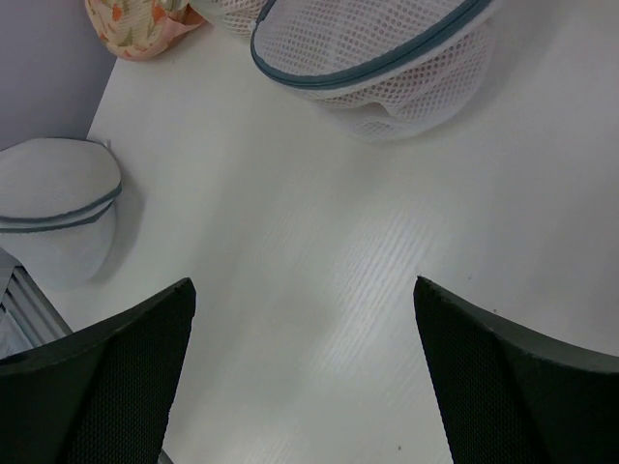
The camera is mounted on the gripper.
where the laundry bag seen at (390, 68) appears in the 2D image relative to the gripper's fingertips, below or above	above
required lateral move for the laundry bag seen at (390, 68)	right
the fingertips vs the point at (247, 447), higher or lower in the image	higher
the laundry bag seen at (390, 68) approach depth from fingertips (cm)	12
